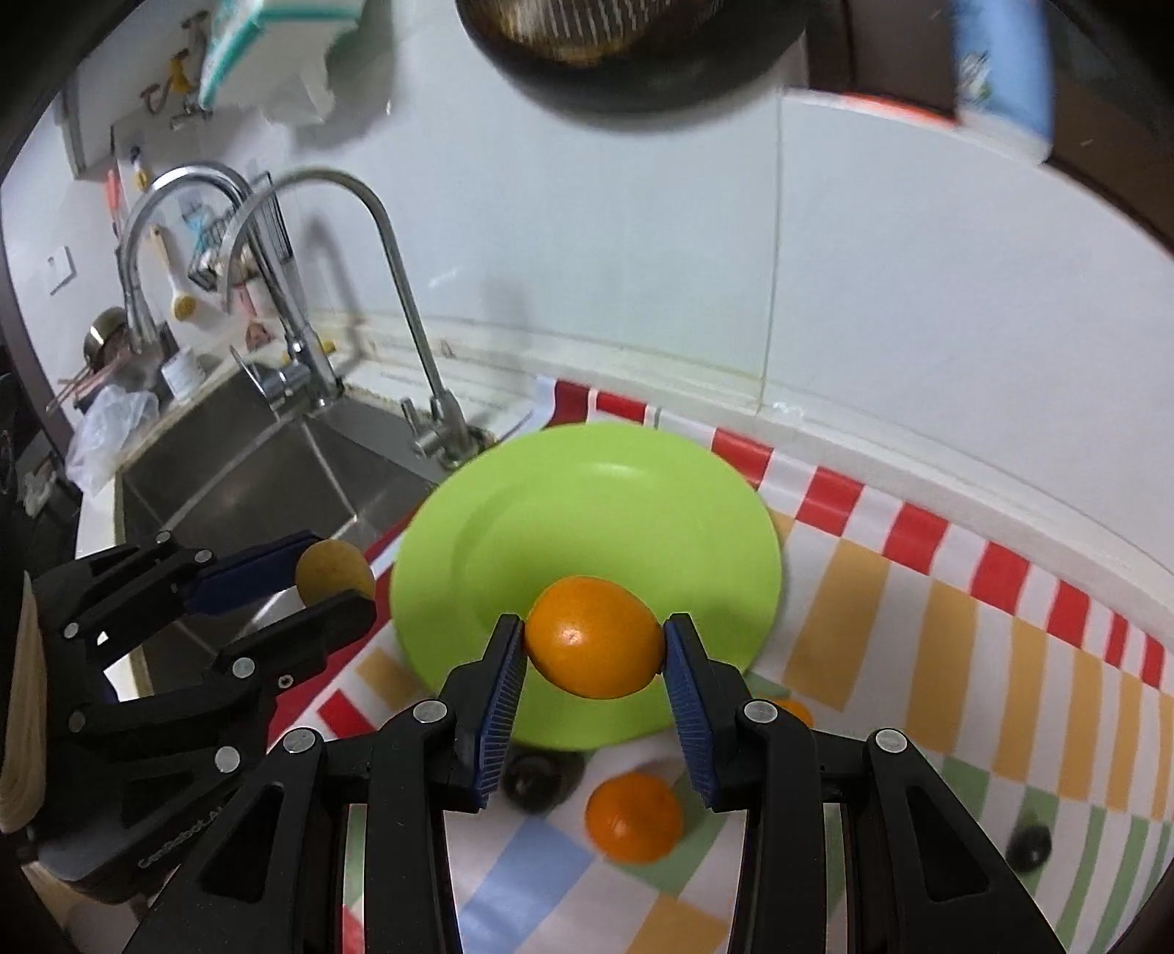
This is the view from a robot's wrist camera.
The orange seen at (593, 637) is the destination. Which way should the dull yellow-brown fruit seen at (332, 568) be pushed: left or right?
Right.
What should the robot do to move the lime-green plate seen at (637, 508) to where the orange seen at (593, 637) is? Give the distances along the camera's left/right, up/down and forward/back.
2.7 centimetres to the left, 2.9 centimetres down, 17.2 centimetres back.
Is the orange seen at (593, 637) too big across to fit between gripper fingers set to 2 centimetres?
Yes.
Okay, so there's the lime-green plate seen at (637, 508). Is the dull yellow-brown fruit seen at (332, 568) closer to the camera than that, or farther?
Closer.
